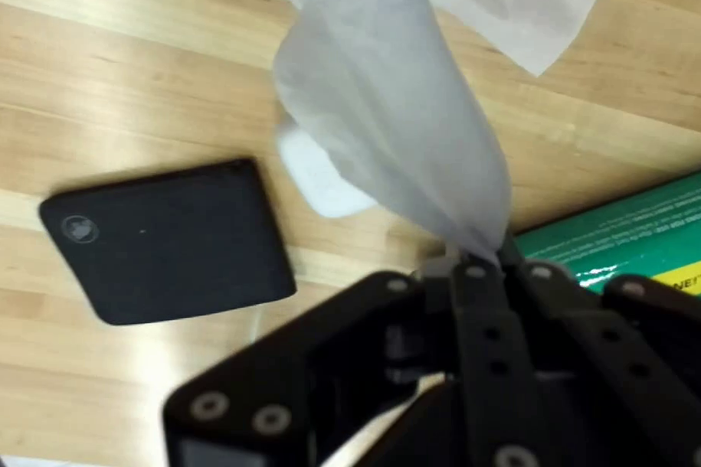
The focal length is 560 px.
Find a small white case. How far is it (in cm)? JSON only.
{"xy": [319, 181], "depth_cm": 26.3}
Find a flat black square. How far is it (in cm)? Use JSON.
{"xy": [171, 245], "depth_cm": 30.3}
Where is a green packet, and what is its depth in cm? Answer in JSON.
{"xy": [691, 217], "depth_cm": 27.8}
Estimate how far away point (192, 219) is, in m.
0.294
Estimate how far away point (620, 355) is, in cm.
9.3
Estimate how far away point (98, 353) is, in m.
0.381
